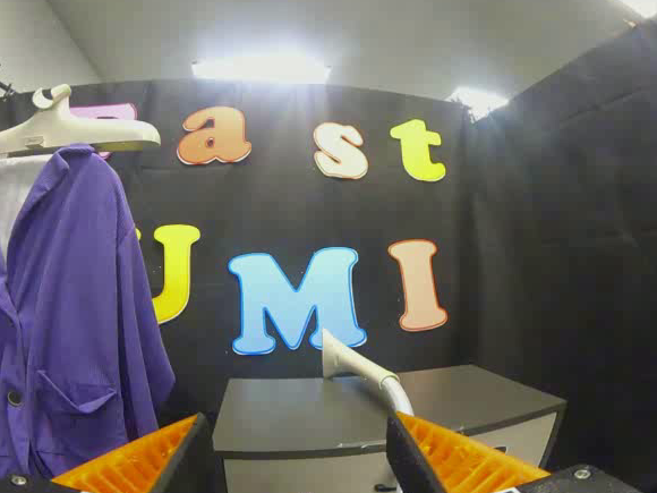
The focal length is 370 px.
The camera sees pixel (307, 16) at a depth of 2370 mm.
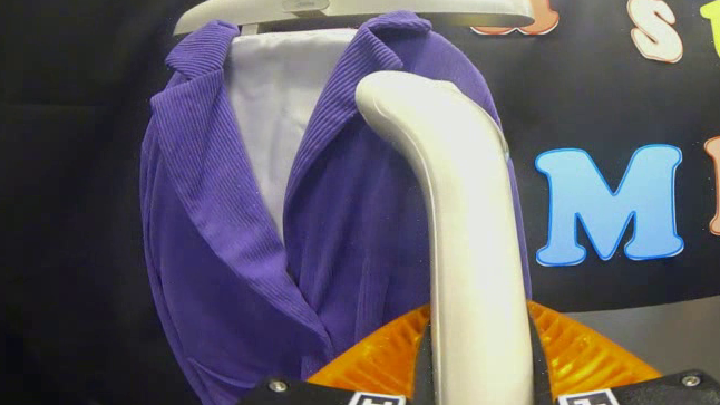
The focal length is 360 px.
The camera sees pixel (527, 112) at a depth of 725 mm.
